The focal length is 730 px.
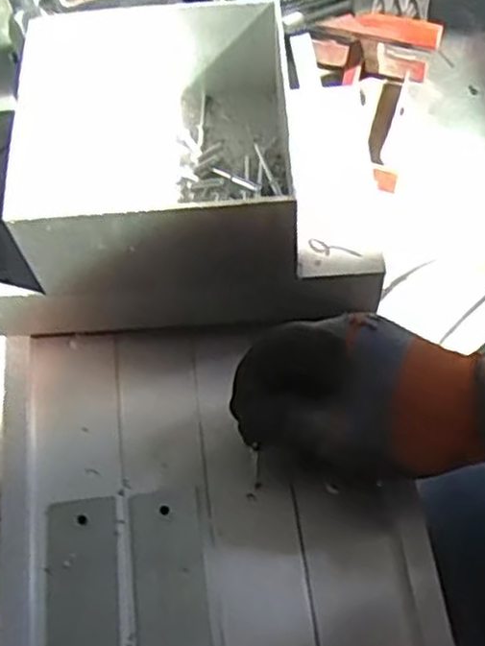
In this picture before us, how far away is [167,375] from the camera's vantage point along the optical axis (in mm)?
476

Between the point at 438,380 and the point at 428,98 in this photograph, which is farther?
the point at 428,98

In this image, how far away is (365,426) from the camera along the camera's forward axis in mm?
360

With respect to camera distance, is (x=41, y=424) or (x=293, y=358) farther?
(x=41, y=424)

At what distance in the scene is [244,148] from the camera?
1.582 ft

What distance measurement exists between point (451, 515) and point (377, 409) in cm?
11.9

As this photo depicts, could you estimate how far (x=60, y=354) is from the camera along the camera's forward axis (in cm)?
48.5

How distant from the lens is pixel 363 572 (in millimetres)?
408

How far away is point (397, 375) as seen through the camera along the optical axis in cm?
35.9

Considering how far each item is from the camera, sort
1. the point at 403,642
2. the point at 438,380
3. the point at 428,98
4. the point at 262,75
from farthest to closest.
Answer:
1. the point at 428,98
2. the point at 262,75
3. the point at 403,642
4. the point at 438,380

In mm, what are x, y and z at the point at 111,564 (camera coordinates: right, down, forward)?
(-75, 139, 420)

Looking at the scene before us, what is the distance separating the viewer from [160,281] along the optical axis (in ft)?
1.42

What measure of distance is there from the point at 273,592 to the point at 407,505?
0.09 meters

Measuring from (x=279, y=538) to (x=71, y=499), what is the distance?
12.6 centimetres

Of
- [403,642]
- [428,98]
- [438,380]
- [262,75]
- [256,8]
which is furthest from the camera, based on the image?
[428,98]

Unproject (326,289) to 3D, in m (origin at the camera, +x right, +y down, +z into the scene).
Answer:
(0.050, -0.020, 0.444)

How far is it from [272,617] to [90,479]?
0.439 ft

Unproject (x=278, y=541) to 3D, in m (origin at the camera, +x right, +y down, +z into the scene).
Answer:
(0.021, 0.126, 0.421)

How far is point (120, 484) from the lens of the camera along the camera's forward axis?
0.44 m

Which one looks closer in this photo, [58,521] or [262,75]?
[58,521]

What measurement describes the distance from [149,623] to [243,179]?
26.7 cm

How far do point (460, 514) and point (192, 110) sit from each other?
1.025 ft

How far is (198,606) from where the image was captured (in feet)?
1.34
